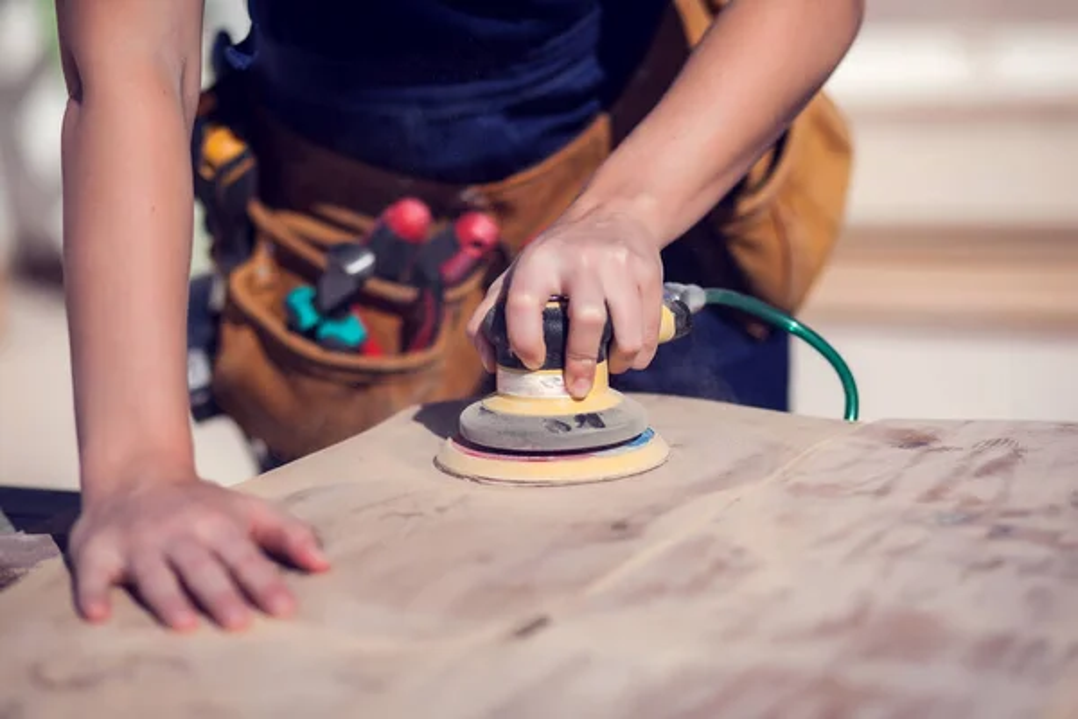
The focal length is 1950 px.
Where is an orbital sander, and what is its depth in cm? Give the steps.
Pixel: (554, 416)
Edges: (435, 459), (690, 328)
Size in the image = √((690 − 435)² + (459 − 328)²) = 287 px
Actual size ≈ 18.1 cm
Distance from the camera = focal length × actual size ÷ size in the image = 1950 × 18.1 ÷ 287 = 123.0 cm
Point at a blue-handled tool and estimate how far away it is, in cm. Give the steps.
Pixel: (322, 324)
Edges: (284, 299), (362, 346)
Size in the image = √((362 − 284)² + (346 − 299)²) = 91 px
Actual size ≈ 7.1 cm
Distance from the camera = focal length × actual size ÷ size in the image = 1950 × 7.1 ÷ 91 = 152.1 cm
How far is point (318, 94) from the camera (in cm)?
149.5
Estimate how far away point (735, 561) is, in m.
1.085
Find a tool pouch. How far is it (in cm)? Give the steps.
Pixel: (295, 256)
Edges: (220, 403), (604, 119)
Size in the image = √((604 − 220)² + (403 − 119)²) = 478 px
Actual size ≈ 38.0 cm
Distance from the camera = focal length × actual size ÷ size in the image = 1950 × 38.0 ÷ 478 = 155.0 cm
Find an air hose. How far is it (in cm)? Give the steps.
Pixel: (777, 322)
Edges: (667, 283), (856, 381)
Size in the image = √((856 − 667)² + (381 − 283)²) = 213 px
Actual size ≈ 15.4 cm
Distance from the camera = focal length × actual size ÷ size in the image = 1950 × 15.4 ÷ 213 = 141.0 cm
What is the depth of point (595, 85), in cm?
152.2
